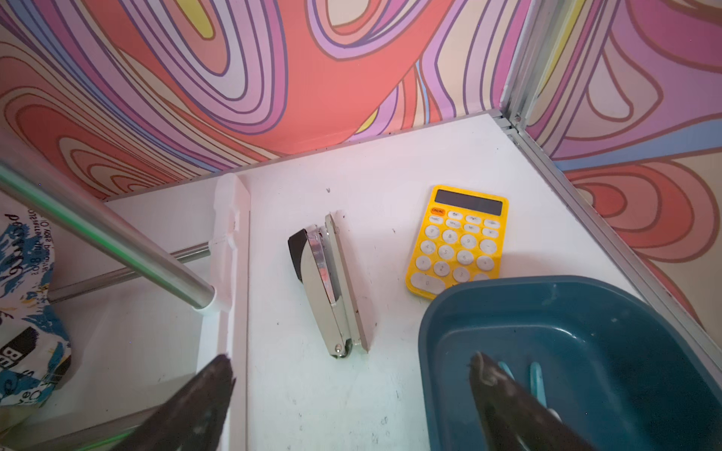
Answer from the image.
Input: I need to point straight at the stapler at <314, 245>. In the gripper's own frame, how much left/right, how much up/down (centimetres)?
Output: 4.3 centimetres to the left / 6.6 centimetres down
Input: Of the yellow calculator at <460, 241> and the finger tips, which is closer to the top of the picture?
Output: The yellow calculator at <460, 241>
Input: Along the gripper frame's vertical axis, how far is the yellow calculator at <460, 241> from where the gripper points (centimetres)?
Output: 5.4 centimetres down
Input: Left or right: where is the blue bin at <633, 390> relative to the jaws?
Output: Right
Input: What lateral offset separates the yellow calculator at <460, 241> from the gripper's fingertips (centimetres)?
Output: 12.2 centimetres to the right
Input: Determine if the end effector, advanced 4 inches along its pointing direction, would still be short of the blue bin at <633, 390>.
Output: No
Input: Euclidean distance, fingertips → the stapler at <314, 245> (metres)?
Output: 0.211 metres
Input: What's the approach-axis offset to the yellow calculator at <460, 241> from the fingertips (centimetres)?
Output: 18.4 centimetres
